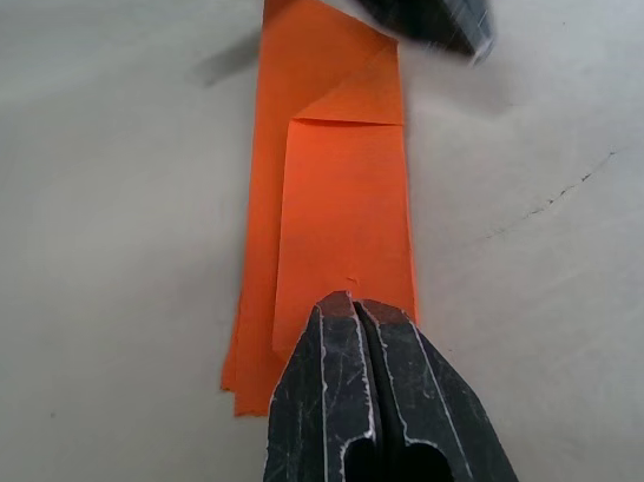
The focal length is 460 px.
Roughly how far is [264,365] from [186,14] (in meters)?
0.120

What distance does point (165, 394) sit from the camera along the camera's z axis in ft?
0.310

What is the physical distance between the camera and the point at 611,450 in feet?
0.254

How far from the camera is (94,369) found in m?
0.099

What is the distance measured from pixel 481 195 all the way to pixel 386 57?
51 millimetres

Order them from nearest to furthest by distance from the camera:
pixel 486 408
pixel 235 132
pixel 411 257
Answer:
pixel 486 408 < pixel 411 257 < pixel 235 132

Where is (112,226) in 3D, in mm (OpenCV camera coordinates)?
(-53, -4, 117)

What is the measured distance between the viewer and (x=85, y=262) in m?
0.113

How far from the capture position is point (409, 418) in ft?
0.199

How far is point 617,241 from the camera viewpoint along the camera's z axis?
95 mm

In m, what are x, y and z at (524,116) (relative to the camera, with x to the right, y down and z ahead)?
(0.050, -0.031, 0.114)

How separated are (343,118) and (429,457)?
90mm

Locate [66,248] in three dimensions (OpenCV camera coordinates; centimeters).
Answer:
(-6.4, 0.2, 11.6)

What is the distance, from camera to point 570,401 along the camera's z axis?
0.083 meters

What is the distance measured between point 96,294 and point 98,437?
0.033m

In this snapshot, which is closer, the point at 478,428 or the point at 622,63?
the point at 478,428

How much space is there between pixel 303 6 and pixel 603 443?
138mm

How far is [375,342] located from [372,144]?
0.188 ft

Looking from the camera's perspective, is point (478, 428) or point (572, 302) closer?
point (478, 428)

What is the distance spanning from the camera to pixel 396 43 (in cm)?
13.3

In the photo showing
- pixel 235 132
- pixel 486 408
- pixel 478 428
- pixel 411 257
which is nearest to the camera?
pixel 478 428

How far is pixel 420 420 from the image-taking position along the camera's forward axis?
6.1 cm

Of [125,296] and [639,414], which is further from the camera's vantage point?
[125,296]
